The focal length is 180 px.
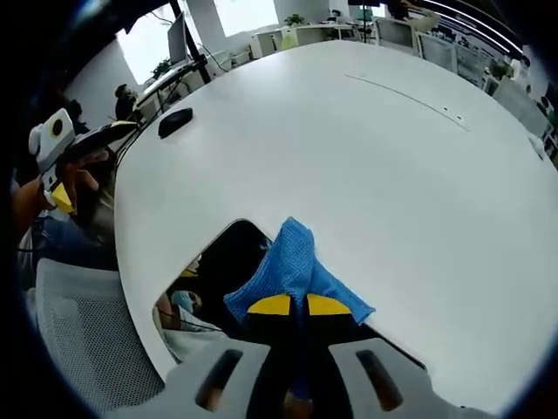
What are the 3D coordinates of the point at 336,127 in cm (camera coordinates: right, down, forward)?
(6.6, -11.6, 22.5)

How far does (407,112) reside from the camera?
0.228 metres

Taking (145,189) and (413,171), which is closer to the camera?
(413,171)

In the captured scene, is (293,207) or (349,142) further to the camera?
(349,142)

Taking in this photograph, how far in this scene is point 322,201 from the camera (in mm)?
171

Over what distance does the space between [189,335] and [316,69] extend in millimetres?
579

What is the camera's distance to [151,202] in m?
0.226

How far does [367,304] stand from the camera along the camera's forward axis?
11.7cm

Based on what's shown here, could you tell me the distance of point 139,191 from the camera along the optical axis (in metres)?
0.252

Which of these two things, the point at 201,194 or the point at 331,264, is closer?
the point at 331,264

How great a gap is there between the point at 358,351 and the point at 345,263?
9.1 cm

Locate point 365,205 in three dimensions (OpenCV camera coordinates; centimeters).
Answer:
(7.2, -0.6, 16.0)

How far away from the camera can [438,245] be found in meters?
0.125

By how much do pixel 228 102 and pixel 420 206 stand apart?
40.4 centimetres

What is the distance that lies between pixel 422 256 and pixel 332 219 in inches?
3.54

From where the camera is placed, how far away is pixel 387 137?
201mm

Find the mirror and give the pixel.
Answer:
[228,257]

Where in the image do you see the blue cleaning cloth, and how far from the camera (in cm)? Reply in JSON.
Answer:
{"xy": [292, 262], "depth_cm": 10.8}

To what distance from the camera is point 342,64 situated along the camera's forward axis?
38.9 cm
